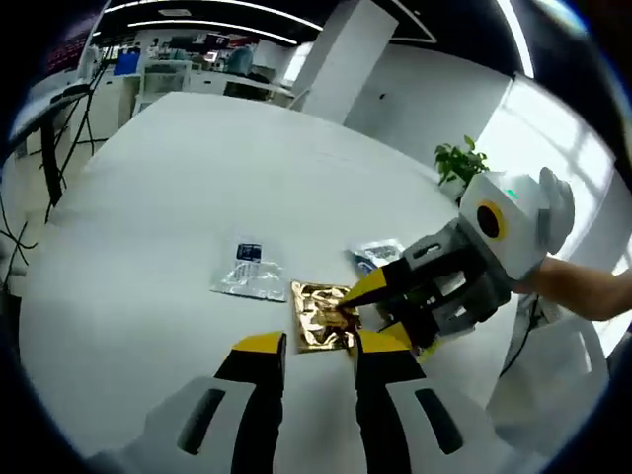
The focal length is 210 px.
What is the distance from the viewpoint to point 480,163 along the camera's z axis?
0.792 meters

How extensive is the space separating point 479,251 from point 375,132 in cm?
339.1

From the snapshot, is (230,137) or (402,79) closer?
(230,137)

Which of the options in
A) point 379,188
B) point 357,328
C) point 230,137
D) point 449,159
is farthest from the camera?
point 449,159

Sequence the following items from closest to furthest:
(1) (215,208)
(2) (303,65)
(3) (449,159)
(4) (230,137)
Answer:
1. (1) (215,208)
2. (4) (230,137)
3. (3) (449,159)
4. (2) (303,65)

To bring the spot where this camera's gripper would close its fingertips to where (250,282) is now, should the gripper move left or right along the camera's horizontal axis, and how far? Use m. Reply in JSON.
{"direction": "left", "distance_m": 0.054}

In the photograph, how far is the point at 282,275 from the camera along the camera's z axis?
0.181 meters

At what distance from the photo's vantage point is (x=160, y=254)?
0.454ft

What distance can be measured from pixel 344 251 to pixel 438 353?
0.545ft

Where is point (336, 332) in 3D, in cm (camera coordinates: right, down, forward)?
(1.3, 7.8, 15.8)

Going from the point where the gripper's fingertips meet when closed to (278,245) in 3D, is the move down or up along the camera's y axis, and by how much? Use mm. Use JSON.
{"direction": "up", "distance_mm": 42}

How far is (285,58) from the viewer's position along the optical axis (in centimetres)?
352.5

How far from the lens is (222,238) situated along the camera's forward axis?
0.182 m

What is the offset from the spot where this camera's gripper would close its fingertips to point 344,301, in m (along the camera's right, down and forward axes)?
(0.023, 0.004, 0.045)

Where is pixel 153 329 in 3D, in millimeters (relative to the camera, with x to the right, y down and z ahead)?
(-112, 63, 97)

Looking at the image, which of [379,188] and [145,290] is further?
[379,188]

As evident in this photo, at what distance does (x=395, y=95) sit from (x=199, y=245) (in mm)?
3498

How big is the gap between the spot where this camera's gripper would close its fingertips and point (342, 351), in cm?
5.1

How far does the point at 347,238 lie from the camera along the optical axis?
263 mm

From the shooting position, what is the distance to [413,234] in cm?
36.3

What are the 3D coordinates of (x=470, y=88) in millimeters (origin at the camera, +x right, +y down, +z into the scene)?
(1973, -1942, 1662)

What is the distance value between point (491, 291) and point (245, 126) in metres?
0.550

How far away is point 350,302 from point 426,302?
11.9 centimetres

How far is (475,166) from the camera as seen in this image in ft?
2.614

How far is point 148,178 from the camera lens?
7.44 inches

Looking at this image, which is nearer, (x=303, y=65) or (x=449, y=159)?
(x=449, y=159)

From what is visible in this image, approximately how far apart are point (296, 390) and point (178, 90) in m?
1.933
